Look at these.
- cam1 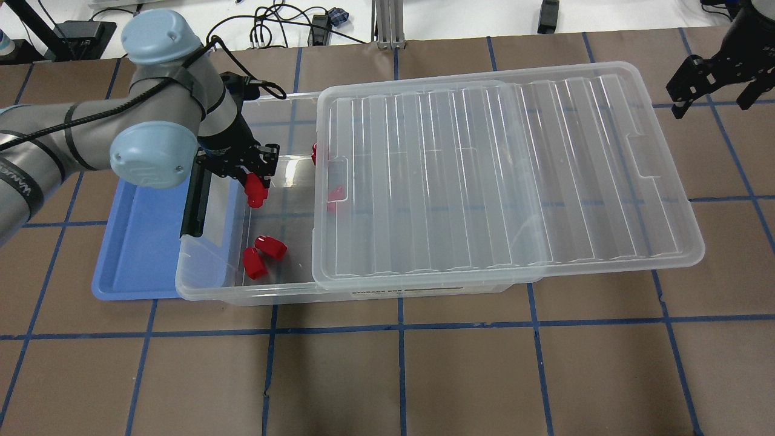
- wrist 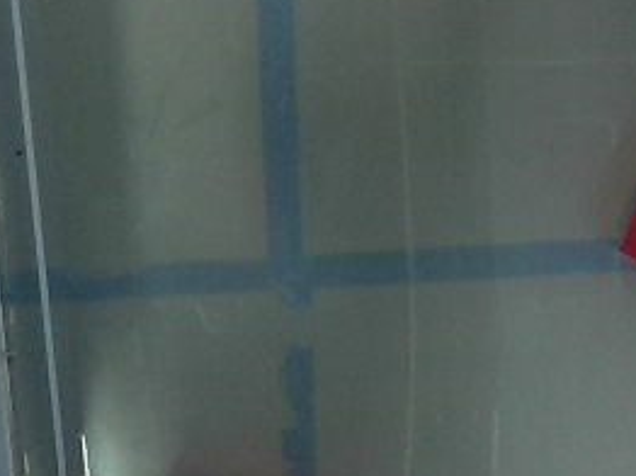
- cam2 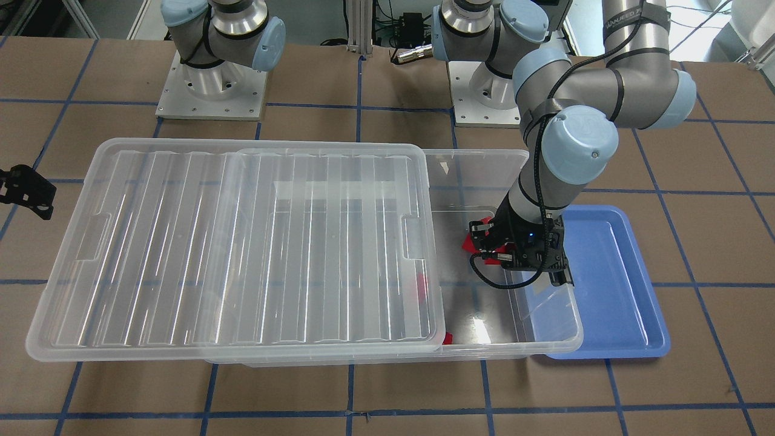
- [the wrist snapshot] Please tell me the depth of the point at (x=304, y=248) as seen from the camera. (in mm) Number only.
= 315
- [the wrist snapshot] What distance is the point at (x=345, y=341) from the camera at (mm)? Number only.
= 322
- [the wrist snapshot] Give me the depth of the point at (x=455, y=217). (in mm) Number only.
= 318
